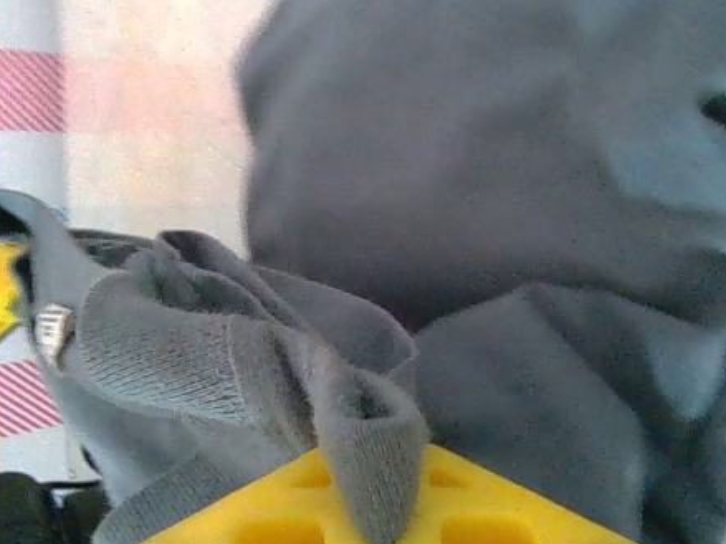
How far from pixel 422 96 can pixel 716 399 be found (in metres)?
0.13

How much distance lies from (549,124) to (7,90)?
694mm

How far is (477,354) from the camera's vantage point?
0.17 m

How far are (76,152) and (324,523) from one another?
65.9 centimetres

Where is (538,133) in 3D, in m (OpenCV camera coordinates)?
(0.050, -0.040, 0.182)

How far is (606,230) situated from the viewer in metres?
0.17

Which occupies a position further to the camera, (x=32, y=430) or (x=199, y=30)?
(x=32, y=430)

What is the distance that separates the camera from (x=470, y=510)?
73 mm

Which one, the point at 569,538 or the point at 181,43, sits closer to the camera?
the point at 569,538

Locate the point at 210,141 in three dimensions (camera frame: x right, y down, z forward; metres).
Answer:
(-0.093, -0.080, 0.394)

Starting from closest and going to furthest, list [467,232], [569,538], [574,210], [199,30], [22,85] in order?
[569,538]
[574,210]
[467,232]
[199,30]
[22,85]

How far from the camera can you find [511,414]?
0.513 feet

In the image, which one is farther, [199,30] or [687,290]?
[199,30]

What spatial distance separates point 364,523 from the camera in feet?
0.23

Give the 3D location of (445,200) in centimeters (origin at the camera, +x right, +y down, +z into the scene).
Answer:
(2.7, -2.3, 20.9)

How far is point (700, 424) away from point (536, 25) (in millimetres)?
115

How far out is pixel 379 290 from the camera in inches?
9.25

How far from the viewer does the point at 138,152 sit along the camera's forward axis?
502mm

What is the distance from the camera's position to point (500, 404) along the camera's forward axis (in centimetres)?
15.8

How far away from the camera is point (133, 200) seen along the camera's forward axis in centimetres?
52.2

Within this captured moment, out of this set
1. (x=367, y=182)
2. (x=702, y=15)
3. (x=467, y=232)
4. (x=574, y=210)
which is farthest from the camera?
(x=367, y=182)

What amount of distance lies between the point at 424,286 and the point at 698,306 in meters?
0.09

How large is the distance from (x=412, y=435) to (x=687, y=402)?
0.10 meters
